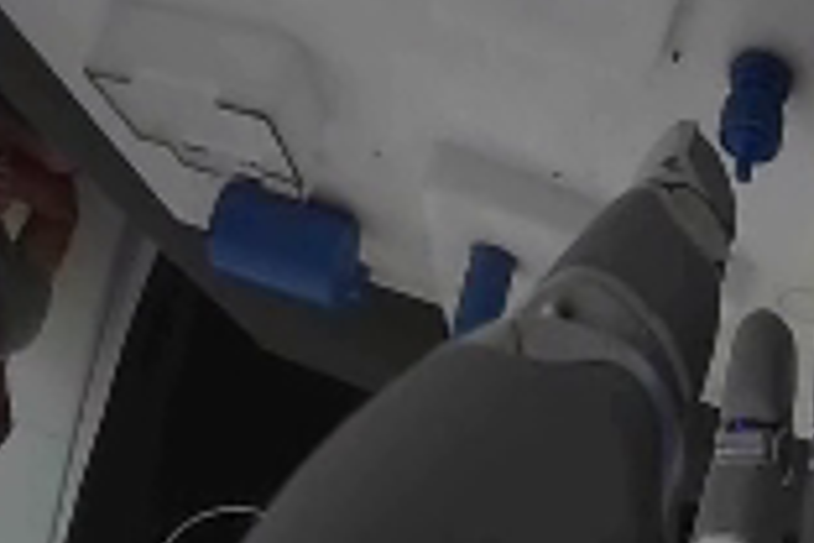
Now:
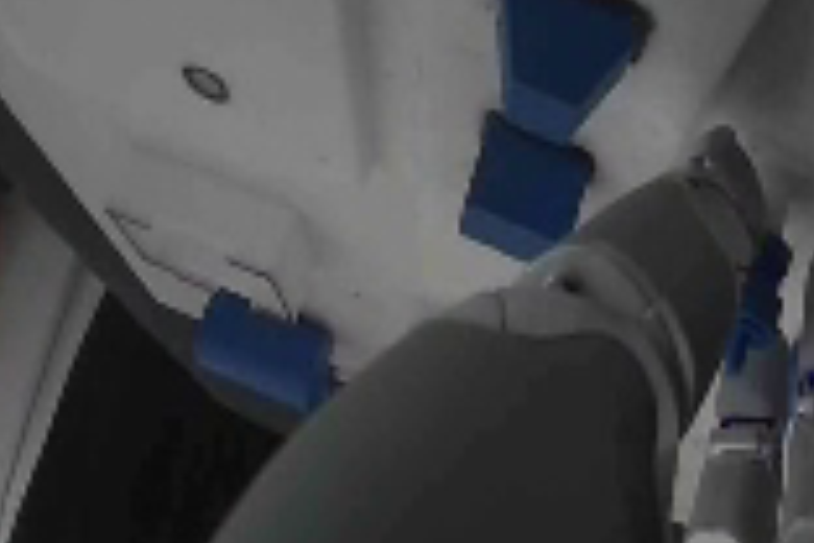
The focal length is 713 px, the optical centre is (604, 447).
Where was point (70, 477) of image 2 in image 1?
[132, 448]
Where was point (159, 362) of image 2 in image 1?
[215, 325]
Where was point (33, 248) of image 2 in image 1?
[84, 223]
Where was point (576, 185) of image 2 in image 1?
out of view
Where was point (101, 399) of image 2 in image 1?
[159, 367]
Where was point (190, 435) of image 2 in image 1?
[250, 396]
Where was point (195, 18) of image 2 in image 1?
out of view
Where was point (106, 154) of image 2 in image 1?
[90, 17]
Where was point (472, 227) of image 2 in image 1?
out of view
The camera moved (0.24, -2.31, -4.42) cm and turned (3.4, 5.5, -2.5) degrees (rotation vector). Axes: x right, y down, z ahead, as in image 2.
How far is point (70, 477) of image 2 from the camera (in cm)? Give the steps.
In image 1: (132, 448)
Lens distortion: too large to triangulate
Depth by eye ~ 138.6 cm
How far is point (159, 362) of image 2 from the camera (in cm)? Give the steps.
In image 1: (215, 325)
Lens distortion: too large to triangulate
Depth by eye ~ 145.2 cm
